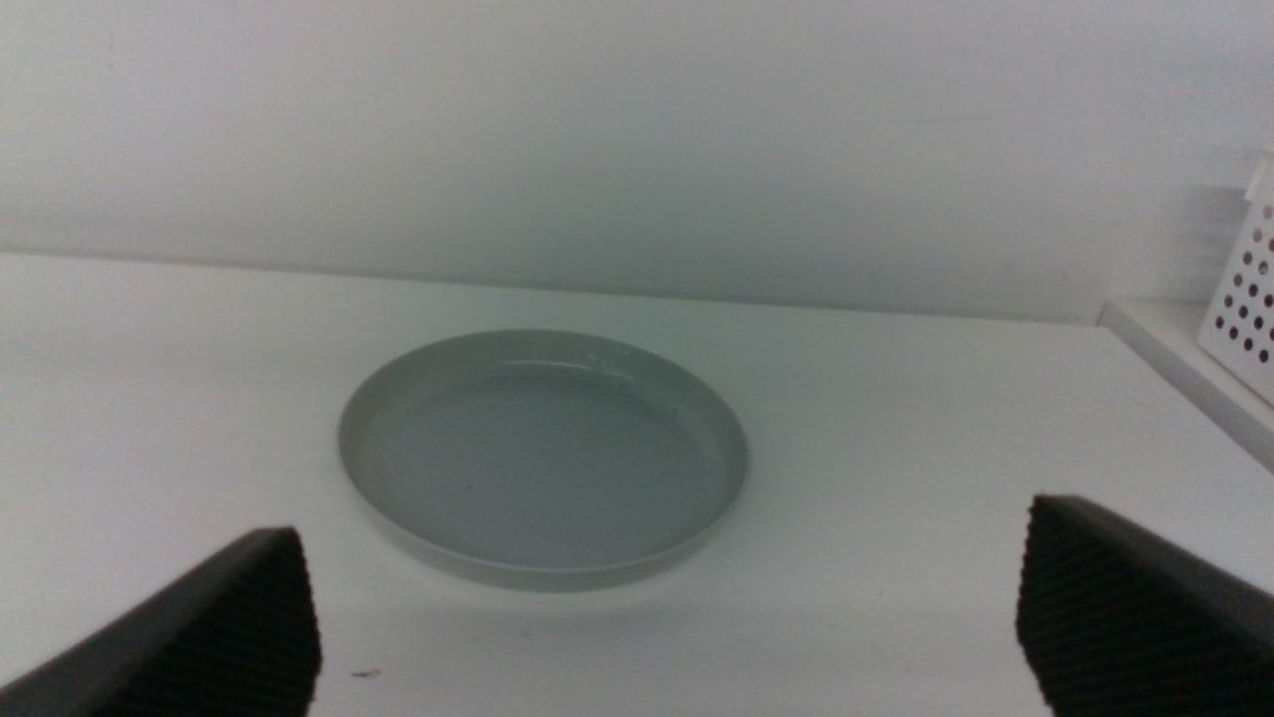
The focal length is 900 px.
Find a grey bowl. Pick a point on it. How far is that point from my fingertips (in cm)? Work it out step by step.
Where the fingertips would meet: at (679, 606), depth ≈ 11.9 cm
Grey bowl: at (542, 457), depth ≈ 43.0 cm
Forward = object depth − fingertip depth = 43.0 − 11.9 = 31.1 cm
Right of the fingertips ≈ -4.6 cm
Down from the fingertips ≈ 1.3 cm
Straight-line distance = √(forward² + right² + down²) = √(31.1² + (-4.6)² + 1.3²) = 31.5 cm
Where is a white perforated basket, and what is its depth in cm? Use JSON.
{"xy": [1243, 279], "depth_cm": 56.1}
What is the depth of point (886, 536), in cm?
41.3
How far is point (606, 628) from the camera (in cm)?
34.4
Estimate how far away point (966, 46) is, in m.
0.580
